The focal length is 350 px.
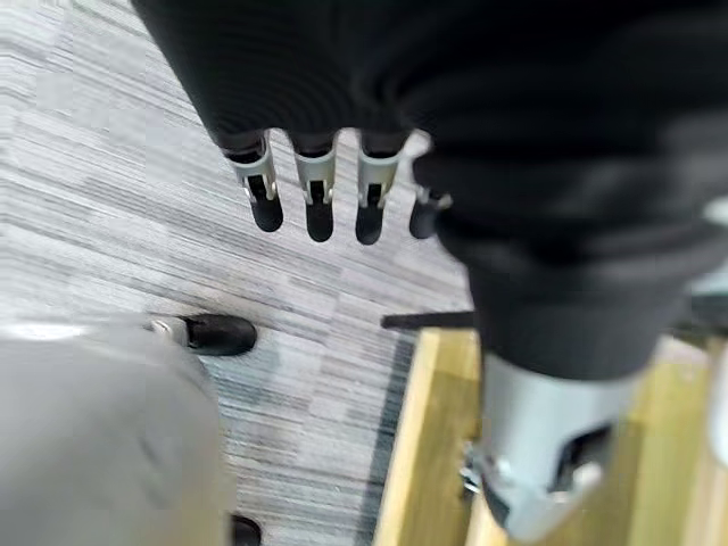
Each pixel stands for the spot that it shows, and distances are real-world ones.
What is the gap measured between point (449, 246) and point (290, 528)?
0.64m

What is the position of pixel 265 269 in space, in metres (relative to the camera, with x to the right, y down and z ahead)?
(-0.169, -0.040, 0.564)

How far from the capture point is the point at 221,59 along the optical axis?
2.40 inches

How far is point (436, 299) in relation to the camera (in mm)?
665

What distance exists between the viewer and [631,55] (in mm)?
35

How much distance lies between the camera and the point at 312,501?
1.882 feet

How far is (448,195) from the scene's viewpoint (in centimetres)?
6.1

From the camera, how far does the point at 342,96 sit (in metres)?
0.07

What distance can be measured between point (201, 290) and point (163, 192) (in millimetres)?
152

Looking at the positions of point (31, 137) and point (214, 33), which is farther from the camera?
point (31, 137)

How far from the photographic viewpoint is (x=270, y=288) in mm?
565

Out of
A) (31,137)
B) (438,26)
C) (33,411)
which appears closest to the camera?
(438,26)

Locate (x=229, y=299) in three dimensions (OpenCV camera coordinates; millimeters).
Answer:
(-219, 8, 544)

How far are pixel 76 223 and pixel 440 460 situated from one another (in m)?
0.61

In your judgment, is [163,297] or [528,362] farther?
[163,297]

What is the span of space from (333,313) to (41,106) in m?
0.49

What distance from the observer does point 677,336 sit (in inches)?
8.94

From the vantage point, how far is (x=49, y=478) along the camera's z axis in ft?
0.32

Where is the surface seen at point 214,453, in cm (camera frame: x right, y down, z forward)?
(-8.8, 8.8, 19.9)

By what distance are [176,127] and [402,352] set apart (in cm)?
50.3

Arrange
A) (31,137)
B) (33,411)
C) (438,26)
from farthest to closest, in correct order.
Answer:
(31,137)
(33,411)
(438,26)

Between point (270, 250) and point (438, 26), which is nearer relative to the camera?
point (438, 26)
